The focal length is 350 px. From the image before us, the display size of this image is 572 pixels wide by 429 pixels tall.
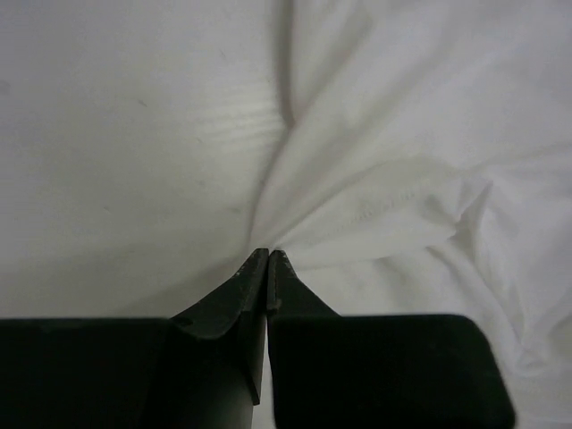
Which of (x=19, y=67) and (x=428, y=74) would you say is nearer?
(x=19, y=67)

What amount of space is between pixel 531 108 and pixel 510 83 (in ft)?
0.07

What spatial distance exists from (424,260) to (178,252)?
0.15 meters

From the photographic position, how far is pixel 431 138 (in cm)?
21.2

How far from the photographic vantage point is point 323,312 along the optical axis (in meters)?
0.08

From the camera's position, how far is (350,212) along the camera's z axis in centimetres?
19.7

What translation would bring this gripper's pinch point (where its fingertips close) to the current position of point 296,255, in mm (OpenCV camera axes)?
(14, 3, 39)

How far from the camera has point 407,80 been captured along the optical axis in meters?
0.20

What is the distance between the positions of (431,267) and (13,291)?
0.720 feet

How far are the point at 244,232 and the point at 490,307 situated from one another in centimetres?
17.2

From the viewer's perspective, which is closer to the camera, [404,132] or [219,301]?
[219,301]

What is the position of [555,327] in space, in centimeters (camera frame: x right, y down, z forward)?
(19.6, 7.7, 24.5)

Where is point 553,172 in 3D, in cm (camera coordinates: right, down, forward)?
(18.0, -3.1, 22.7)

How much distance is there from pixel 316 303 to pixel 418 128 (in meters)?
0.16

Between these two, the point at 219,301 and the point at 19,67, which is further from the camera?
the point at 19,67

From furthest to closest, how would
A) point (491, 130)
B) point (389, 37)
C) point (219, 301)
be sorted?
point (491, 130), point (389, 37), point (219, 301)

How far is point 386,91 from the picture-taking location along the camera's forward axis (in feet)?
0.66

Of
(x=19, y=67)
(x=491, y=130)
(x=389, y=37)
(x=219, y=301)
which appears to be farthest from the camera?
(x=491, y=130)

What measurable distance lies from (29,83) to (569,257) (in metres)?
0.31

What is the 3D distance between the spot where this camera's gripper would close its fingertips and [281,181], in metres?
0.05

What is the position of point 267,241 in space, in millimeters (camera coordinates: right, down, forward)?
(-6, 11, 178)

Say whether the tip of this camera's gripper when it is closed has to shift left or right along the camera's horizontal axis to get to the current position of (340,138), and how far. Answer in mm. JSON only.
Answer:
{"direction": "right", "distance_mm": 39}

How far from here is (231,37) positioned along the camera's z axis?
6.36 inches

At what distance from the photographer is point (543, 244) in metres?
0.24

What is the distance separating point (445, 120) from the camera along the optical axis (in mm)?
214

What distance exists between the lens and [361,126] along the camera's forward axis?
0.648 ft

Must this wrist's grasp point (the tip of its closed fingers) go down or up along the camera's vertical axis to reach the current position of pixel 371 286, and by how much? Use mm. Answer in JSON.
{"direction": "down", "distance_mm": 24}
